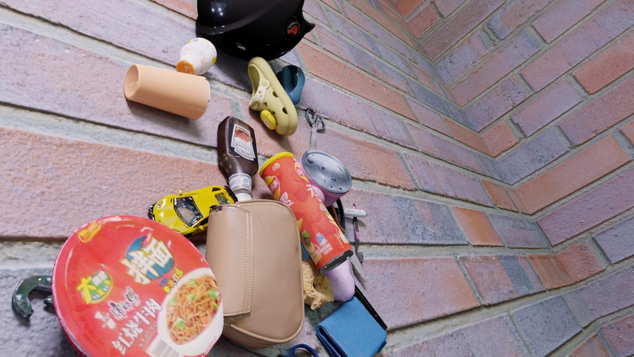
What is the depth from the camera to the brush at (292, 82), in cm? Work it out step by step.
Edge pixels: (278, 72), (298, 103)
Physical span across the line of sight ≈ 9.2 cm
Span in the image = √((298 - 278)² + (103 - 72)²) = 37 px
Focal length ≈ 450 px
Distance = focal length · physical span / span in the image = 450 · 9.2 / 37 = 111.9 cm
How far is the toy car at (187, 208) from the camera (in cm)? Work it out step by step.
Edge pixels: (152, 219), (231, 191)
Physical span across the line of sight ≈ 12.7 cm
Span in the image = √((231 - 152)² + (219 - 191)²) = 84 px
Distance = focal length · physical span / span in the image = 450 · 12.7 / 84 = 68.0 cm
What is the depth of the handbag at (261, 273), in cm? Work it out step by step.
Edge pixels: (250, 200), (265, 347)
Physical span across the line of sight ≈ 20.9 cm
Span in the image = √((265 - 250)² + (347 - 200)²) = 148 px
Distance = focal length · physical span / span in the image = 450 · 20.9 / 148 = 63.5 cm
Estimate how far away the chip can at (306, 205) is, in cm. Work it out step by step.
Edge pixels: (271, 156), (339, 265)
Physical span across the line of sight ≈ 22.4 cm
Span in the image = √((339 - 271)² + (265 - 156)²) = 128 px
Distance = focal length · physical span / span in the image = 450 · 22.4 / 128 = 78.8 cm
